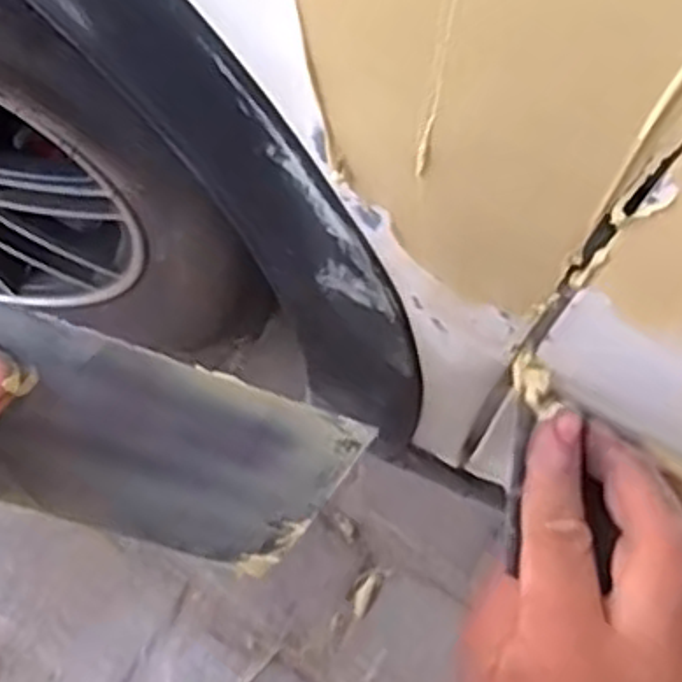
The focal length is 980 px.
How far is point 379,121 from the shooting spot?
0.913 feet

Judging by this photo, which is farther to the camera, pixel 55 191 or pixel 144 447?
pixel 55 191

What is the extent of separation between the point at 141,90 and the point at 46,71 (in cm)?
14.4

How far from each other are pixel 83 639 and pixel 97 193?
15.53 inches

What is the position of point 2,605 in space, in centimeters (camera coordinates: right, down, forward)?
(-27.6, 21.5, 79.6)

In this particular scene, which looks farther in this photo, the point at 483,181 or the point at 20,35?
the point at 20,35

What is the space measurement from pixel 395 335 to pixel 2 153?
0.980 ft

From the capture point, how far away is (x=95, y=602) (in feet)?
2.638

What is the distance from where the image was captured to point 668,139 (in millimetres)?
257

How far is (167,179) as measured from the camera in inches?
20.08

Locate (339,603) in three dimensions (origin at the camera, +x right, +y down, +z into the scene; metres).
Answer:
(-0.004, 0.215, 0.841)

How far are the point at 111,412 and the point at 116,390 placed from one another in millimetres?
11

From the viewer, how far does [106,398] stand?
0.287 meters

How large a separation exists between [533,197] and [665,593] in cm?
15.7

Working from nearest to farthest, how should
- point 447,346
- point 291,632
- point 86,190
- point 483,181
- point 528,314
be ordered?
1. point 483,181
2. point 528,314
3. point 447,346
4. point 86,190
5. point 291,632

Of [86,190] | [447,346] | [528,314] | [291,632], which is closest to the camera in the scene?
[528,314]

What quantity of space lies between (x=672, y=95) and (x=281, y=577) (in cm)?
65.8

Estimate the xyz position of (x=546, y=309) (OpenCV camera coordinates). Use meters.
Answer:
(0.070, -0.012, 0.355)

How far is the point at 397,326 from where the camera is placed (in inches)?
15.91

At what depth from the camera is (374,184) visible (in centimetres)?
30.6

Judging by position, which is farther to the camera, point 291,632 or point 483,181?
point 291,632

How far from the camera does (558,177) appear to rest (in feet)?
0.917

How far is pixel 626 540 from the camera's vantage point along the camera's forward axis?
0.372 meters
